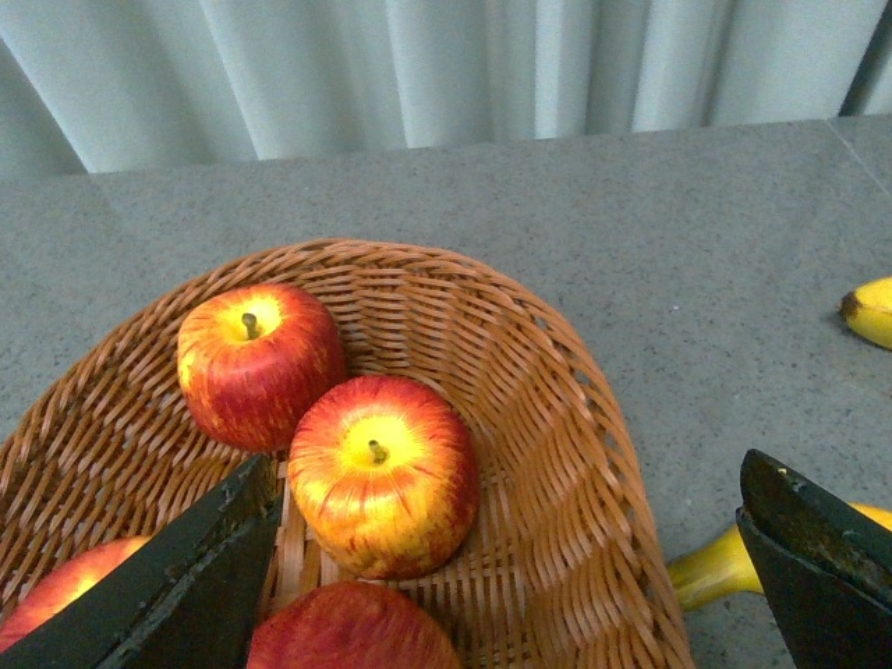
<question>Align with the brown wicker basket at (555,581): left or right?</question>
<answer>right</answer>
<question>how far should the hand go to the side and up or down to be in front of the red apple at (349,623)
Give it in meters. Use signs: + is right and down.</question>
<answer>[-0.036, 0.075]</answer>
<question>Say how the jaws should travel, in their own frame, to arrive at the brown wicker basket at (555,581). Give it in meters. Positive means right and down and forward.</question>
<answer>[0.030, 0.100, 0.048]</answer>
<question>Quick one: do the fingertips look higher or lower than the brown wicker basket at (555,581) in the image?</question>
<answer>higher</answer>
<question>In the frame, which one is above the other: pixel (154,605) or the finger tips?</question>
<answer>the finger tips</answer>
